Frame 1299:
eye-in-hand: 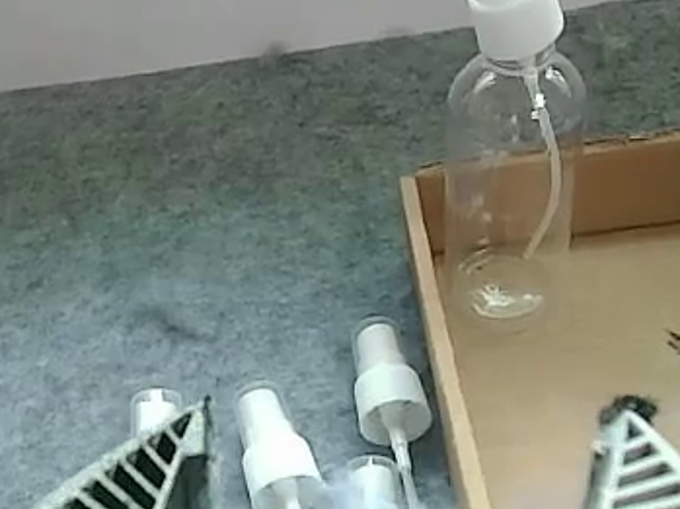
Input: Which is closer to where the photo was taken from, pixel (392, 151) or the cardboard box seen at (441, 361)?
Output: cardboard box seen at (441, 361)
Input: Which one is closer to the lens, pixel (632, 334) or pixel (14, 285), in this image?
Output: pixel (632, 334)
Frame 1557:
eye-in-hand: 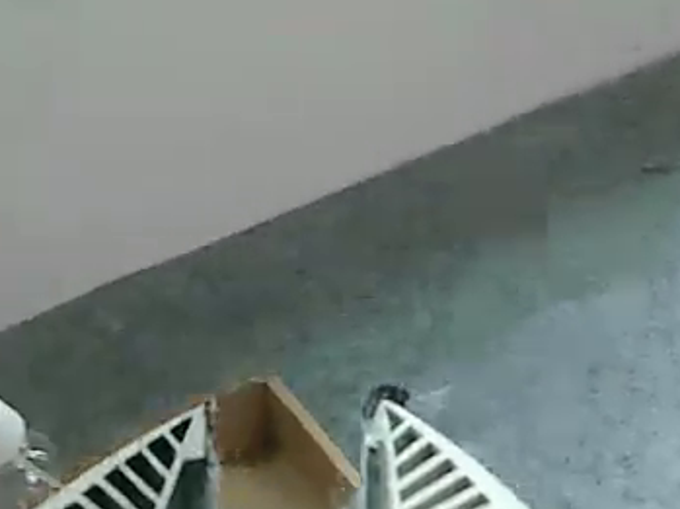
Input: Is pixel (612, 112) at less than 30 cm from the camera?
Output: no
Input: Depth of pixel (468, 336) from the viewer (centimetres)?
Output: 47.1
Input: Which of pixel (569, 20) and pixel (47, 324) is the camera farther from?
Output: pixel (569, 20)
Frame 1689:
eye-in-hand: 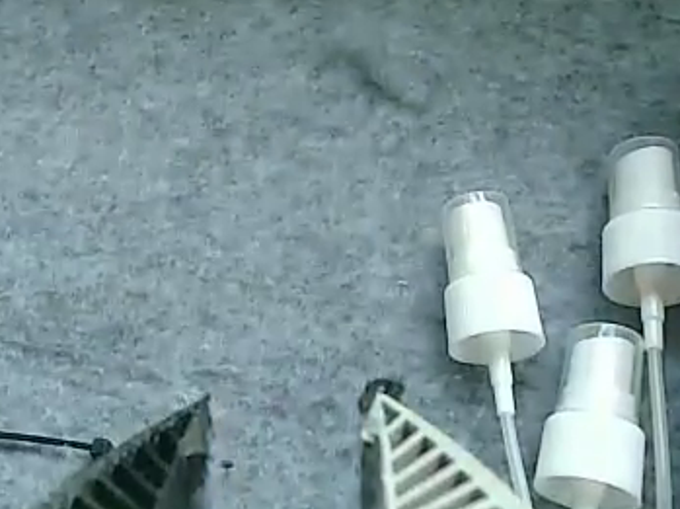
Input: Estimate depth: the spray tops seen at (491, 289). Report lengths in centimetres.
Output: 22.0
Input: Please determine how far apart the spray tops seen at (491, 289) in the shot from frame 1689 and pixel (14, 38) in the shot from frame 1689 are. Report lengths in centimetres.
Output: 17.8
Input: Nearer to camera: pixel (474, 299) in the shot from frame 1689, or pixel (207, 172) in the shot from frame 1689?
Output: pixel (474, 299) in the shot from frame 1689
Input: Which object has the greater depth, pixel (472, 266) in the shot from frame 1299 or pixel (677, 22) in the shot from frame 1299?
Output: pixel (677, 22) in the shot from frame 1299
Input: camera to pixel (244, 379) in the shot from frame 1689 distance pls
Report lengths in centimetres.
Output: 23.0
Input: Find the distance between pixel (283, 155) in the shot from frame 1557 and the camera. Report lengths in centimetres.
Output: 53.8
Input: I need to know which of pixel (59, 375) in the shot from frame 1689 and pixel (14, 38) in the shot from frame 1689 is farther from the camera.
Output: pixel (14, 38) in the shot from frame 1689
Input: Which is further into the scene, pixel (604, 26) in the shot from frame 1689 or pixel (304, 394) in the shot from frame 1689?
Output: pixel (604, 26) in the shot from frame 1689
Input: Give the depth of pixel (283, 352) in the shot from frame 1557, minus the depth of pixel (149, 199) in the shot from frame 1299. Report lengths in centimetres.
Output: 7.8
